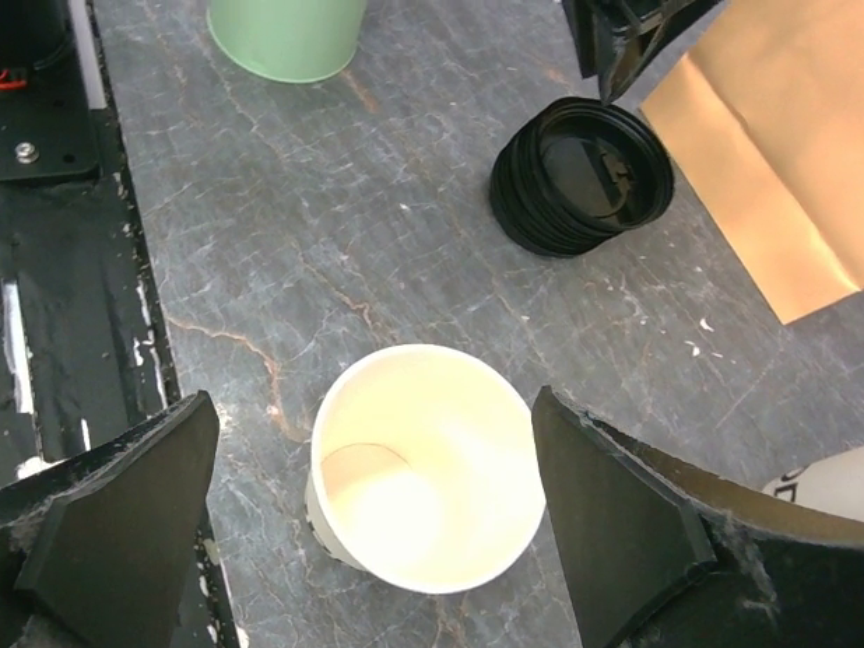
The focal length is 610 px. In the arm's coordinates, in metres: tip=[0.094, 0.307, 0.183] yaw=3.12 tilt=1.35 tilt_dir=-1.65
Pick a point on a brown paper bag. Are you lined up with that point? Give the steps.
Brown paper bag: pixel (808, 111)
Where the gripper would land if it went straight down: (298, 506)
Error right in the image: about 0.307 m
Error up in the image: about 0.253 m
Image right, in the arm's axes = (cos(yaw), sin(yaw)) = (cos(3.12), sin(3.12)) = (-1.000, 0.022)
Image up, in the arm's axes = (-sin(yaw), cos(yaw)) = (-0.022, -1.000)
Move = error right * image right + error up * image up = 0.307 * (-1.000, 0.022) + 0.253 * (-0.022, -1.000) = (-0.313, -0.246) m
Goal = tip + move = (0.094, 0.307) + (-0.313, -0.246) = (-0.219, 0.061) m
Distance to move = sqrt((-0.313)^2 + (-0.246)^2) = 0.398 m
Lined up (within 0.02 m)? 0.398 >= 0.02, so no
